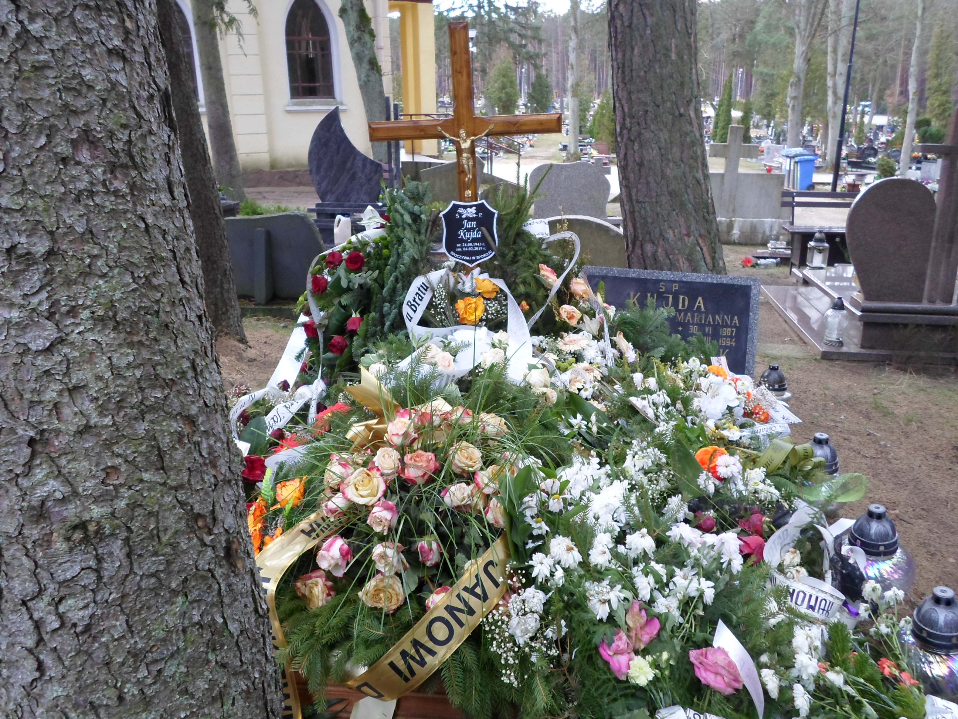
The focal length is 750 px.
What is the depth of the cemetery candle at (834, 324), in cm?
450.0
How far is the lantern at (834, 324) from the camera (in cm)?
450.0
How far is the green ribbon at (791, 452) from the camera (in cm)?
240.0
